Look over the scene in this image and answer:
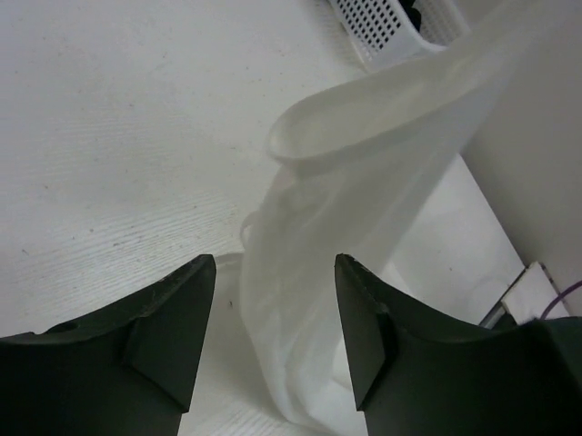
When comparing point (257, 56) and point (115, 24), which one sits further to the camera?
point (257, 56)

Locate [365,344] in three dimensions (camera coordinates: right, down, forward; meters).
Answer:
(0.022, 0.033, 0.096)

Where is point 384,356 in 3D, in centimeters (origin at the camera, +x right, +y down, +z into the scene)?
(2.2, 2.9, 7.7)

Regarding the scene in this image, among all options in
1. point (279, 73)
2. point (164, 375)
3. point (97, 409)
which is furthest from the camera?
point (279, 73)

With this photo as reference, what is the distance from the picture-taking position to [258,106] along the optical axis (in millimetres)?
413

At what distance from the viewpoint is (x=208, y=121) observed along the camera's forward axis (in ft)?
1.197

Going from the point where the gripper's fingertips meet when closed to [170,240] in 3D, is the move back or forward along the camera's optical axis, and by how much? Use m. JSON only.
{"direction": "forward", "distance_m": 0.147}

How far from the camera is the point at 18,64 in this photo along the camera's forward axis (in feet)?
0.921

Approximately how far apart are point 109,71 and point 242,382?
0.300 metres

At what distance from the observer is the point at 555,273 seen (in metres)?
0.650

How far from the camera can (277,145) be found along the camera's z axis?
389 millimetres

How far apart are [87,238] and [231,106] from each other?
0.208 meters

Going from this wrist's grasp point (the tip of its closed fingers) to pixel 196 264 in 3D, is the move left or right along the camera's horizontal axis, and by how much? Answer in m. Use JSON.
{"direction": "left", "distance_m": 0.027}

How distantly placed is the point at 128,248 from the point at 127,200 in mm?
41

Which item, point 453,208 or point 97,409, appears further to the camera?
point 453,208

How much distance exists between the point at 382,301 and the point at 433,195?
510 millimetres

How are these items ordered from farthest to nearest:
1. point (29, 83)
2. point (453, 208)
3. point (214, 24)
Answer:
point (453, 208) > point (214, 24) > point (29, 83)

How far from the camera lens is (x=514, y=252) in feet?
2.079

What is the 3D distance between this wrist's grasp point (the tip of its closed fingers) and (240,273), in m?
0.177

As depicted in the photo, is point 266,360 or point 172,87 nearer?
point 266,360

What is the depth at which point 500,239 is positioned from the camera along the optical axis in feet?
2.044

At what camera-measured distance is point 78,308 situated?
0.242 metres

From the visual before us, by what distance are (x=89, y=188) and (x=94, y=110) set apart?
7.5 cm

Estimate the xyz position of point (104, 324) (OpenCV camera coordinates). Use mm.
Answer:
(-39, 22, 77)

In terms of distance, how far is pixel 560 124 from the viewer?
58.6 cm

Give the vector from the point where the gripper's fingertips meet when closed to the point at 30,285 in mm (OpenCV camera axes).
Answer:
(-163, 25, 83)

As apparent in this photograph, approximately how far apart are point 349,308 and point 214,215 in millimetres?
228
